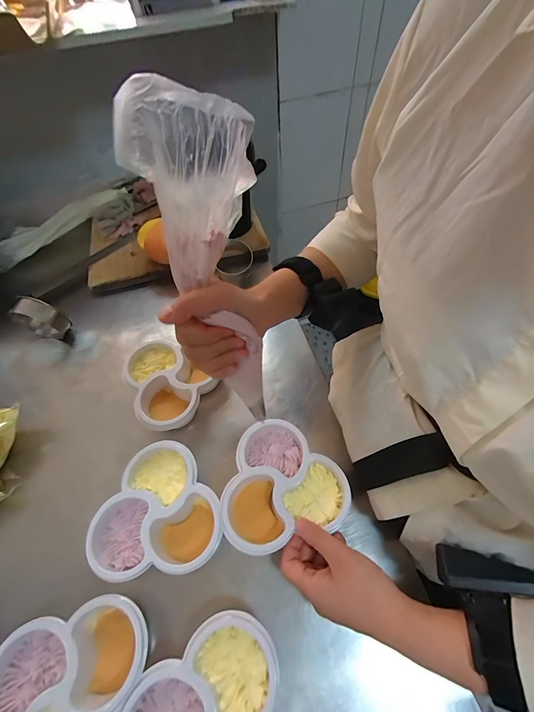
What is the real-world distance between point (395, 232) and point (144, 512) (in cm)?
37.5

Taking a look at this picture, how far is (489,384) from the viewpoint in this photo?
175 mm

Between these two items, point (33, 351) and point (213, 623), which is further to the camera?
point (33, 351)

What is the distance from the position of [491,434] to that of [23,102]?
2.942 feet

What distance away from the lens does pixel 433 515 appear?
28.0 cm

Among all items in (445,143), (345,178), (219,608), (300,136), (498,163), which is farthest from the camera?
(345,178)

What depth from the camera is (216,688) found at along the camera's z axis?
0.890ft

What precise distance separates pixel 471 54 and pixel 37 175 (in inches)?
34.08

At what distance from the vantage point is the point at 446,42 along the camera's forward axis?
17.8cm

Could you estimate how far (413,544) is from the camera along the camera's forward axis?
31.4cm

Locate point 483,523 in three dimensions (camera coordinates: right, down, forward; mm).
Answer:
(179, 139, 255)

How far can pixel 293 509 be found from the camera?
350 millimetres

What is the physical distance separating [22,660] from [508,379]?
0.47 meters

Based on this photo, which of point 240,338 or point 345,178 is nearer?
point 240,338

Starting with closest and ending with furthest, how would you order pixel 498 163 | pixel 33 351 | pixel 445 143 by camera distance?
1. pixel 498 163
2. pixel 445 143
3. pixel 33 351

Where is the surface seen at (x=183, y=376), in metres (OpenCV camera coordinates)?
(-0.120, 0.030, 0.444)

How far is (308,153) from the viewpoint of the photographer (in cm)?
88.4

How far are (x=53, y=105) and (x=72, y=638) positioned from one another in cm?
87.9

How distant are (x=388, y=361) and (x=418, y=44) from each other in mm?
250

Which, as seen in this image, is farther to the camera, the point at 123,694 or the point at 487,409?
the point at 123,694

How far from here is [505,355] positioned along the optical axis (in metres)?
0.17

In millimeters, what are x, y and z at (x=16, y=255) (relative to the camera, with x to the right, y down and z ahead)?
(-500, -200, 616)

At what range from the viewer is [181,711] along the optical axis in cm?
26.7
